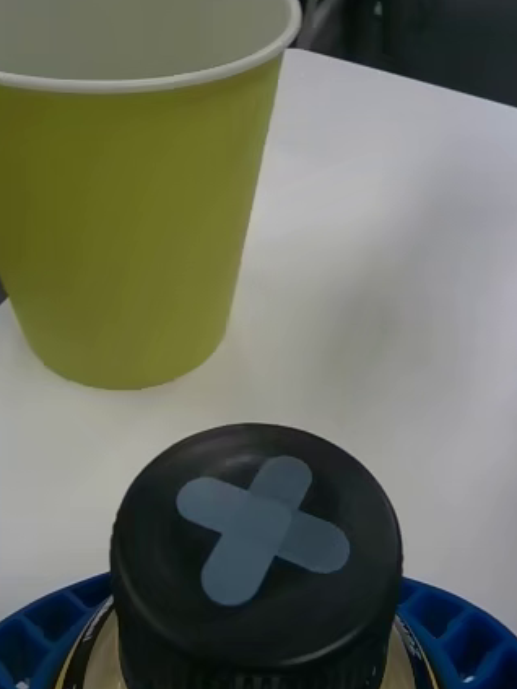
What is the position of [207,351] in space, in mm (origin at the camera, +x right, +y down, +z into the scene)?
(-37, 6, 462)

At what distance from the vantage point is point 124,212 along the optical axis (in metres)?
0.321

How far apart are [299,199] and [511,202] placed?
0.720ft

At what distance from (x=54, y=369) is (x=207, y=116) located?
22.7 centimetres

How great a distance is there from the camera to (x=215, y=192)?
13.48 inches

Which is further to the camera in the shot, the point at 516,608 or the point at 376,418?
the point at 376,418

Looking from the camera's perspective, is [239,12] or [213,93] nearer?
[213,93]

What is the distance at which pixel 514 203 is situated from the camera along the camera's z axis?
656mm

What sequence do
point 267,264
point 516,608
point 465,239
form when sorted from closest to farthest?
point 516,608 → point 267,264 → point 465,239

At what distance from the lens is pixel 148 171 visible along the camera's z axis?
30.6 centimetres

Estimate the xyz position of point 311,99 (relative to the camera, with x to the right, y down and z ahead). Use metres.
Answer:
(0.063, -0.292, 0.774)

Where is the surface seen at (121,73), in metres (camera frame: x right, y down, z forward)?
(-0.094, -0.185, 0.442)

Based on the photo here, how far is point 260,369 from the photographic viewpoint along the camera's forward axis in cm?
47.0

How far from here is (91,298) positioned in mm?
372

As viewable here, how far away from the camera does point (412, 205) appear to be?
0.637 m

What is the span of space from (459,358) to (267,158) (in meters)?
0.307

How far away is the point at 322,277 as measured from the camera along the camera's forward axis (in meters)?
0.549

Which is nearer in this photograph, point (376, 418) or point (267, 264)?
point (376, 418)

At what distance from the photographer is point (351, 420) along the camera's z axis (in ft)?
1.461

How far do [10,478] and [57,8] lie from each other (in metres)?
0.297

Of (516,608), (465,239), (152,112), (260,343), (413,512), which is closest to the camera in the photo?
(152,112)

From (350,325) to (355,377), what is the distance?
0.178 ft

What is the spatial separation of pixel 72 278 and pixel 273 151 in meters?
0.383
